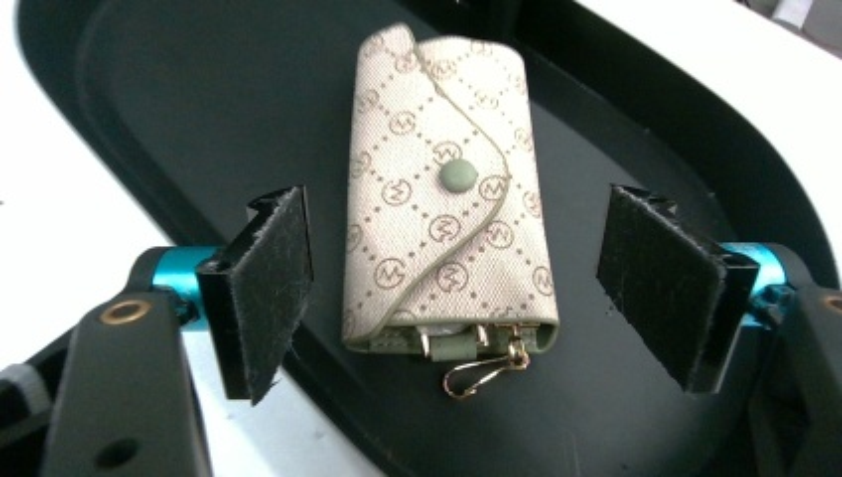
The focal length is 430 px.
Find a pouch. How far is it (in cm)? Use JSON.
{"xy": [447, 187], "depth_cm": 11.9}
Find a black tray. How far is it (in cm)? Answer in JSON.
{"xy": [199, 98], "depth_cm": 17.0}
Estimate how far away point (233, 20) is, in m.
0.19
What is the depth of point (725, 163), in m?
0.14
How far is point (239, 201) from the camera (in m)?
0.15
